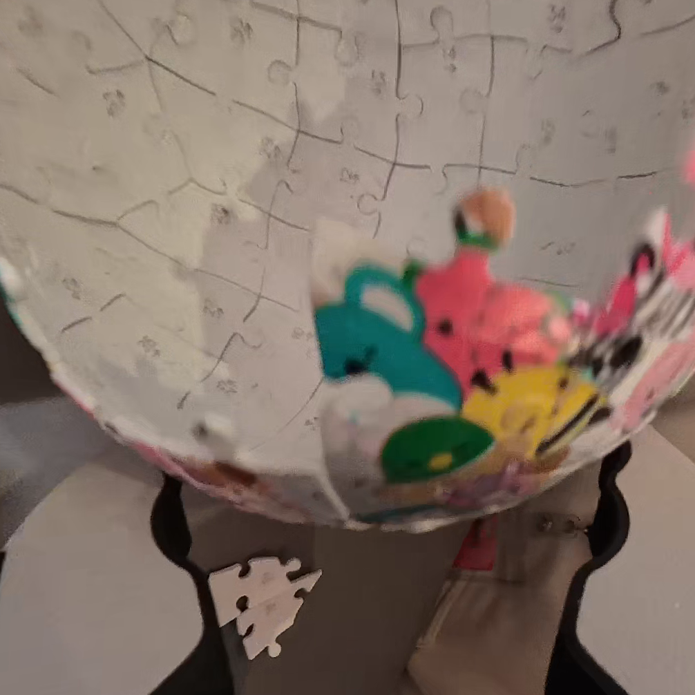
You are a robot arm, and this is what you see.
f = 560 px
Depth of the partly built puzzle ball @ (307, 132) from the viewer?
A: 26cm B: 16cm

B: 16cm

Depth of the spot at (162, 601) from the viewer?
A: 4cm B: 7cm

B: 7cm

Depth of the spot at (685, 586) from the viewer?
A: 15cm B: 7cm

B: 7cm

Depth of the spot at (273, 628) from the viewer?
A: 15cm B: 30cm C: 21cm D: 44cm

C: 21cm

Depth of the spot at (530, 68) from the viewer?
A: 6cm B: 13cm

B: 13cm

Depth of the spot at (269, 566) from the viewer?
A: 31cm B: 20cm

B: 20cm

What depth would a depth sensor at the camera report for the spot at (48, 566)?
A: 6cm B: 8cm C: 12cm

B: 8cm

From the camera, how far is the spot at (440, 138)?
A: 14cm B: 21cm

A: 14cm

